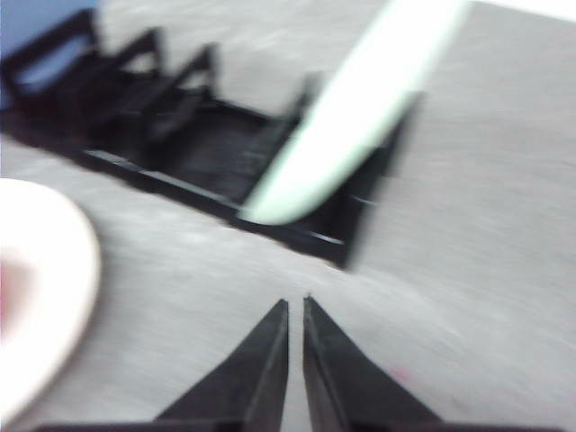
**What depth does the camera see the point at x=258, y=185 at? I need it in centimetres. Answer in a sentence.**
Measured from the camera, the point at x=258, y=185 is 30.3 cm away.

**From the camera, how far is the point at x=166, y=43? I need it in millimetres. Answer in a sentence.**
From the viewpoint of this photo, the point at x=166, y=43 is 467 mm away.

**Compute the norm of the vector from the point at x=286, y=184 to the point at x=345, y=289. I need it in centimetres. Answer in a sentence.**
The real-world distance between the point at x=286, y=184 and the point at x=345, y=289 is approximately 11.5 cm.

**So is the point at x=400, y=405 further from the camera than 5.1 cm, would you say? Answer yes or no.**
yes

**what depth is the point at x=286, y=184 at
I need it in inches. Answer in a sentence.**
Looking through the camera, the point at x=286, y=184 is about 7.9 in away.

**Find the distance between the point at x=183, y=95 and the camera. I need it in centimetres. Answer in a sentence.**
The depth of the point at x=183, y=95 is 35.6 cm.

